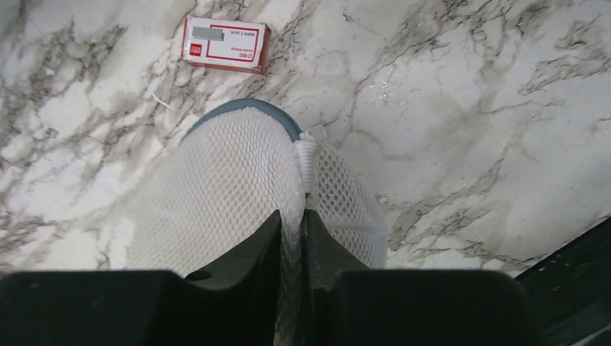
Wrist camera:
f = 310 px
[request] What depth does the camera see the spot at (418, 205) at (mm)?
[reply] 254 mm
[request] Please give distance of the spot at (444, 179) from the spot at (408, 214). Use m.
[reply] 0.04 m
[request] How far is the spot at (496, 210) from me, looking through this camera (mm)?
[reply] 245 mm
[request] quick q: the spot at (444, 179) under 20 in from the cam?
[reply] yes
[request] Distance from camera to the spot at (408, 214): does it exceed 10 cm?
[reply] yes
